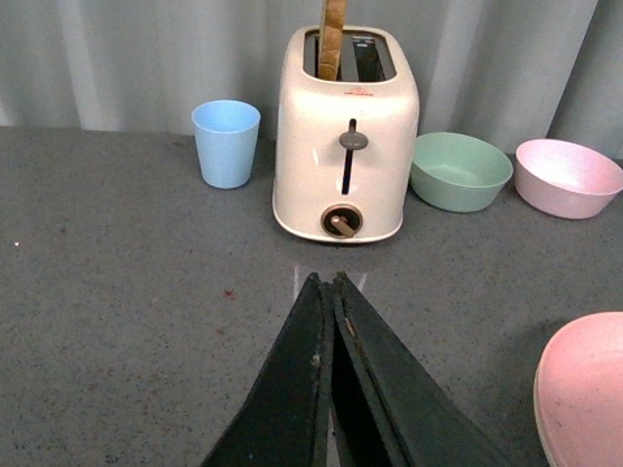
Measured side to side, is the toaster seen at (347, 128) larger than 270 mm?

No

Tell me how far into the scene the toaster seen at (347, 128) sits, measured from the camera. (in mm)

It's 451 mm away.

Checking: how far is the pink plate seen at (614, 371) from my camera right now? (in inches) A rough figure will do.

Maybe 16 in.

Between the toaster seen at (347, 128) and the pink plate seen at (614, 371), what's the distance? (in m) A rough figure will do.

It comes to 0.29 m.

